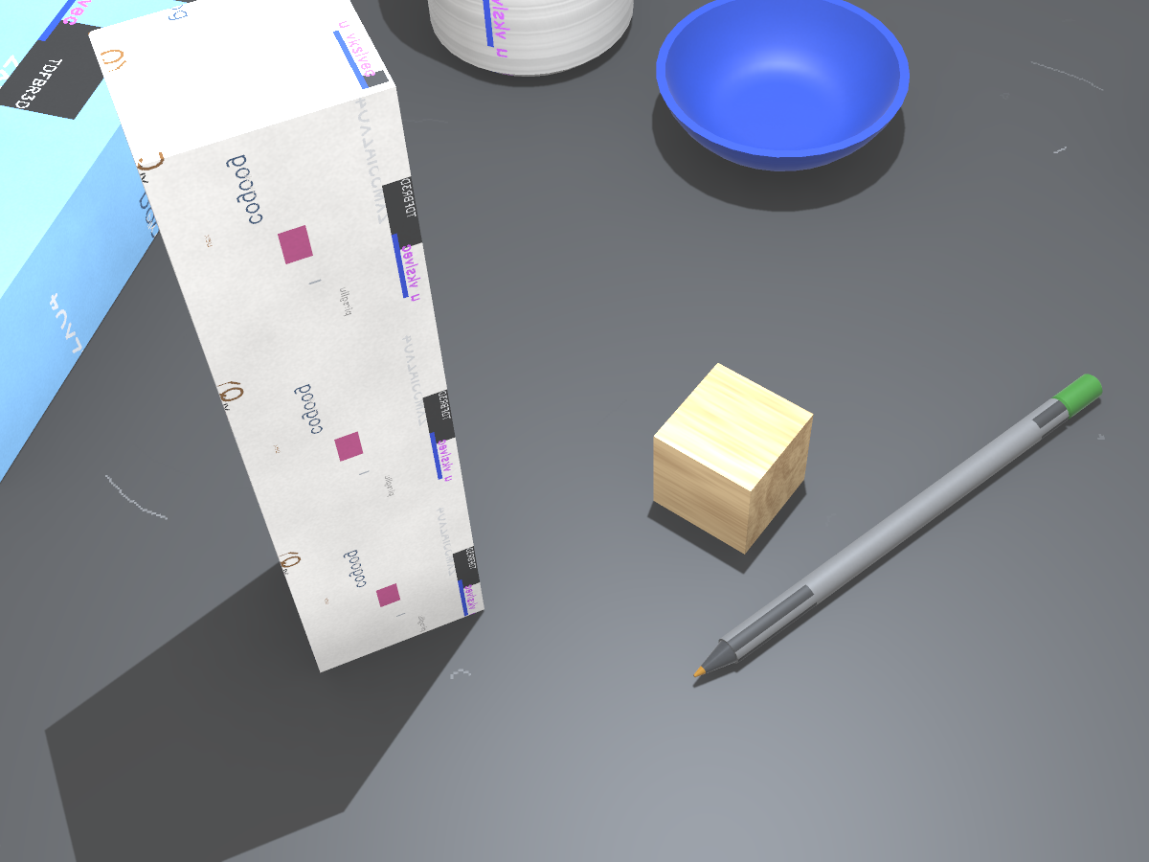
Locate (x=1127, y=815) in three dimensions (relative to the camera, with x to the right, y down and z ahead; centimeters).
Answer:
(13.3, 9.3, 37.6)

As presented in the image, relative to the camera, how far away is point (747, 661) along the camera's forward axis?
0.40 m

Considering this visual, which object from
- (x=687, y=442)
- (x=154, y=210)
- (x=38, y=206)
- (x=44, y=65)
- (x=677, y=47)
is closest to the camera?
(x=154, y=210)

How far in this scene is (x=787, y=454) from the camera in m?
0.41

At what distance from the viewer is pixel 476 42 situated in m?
0.53

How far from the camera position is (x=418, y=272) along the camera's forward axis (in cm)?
30.7

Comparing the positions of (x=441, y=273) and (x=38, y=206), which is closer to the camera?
(x=38, y=206)

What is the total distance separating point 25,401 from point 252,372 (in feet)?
0.55

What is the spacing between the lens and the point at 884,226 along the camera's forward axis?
0.49 metres

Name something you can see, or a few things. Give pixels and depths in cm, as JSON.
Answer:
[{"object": "cube", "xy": [731, 457], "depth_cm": 40.6}, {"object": "box", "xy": [307, 299], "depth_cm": 30.1}]

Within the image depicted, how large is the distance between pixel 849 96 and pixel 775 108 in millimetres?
25

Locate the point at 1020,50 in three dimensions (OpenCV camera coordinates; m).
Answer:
(0.154, -0.132, 0.540)

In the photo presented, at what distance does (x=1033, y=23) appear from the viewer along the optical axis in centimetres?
54.8

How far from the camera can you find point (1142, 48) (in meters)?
0.54

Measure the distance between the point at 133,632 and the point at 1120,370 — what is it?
289 mm

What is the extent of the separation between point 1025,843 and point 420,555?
0.16 metres

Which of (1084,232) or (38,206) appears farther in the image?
(1084,232)

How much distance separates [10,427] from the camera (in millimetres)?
445
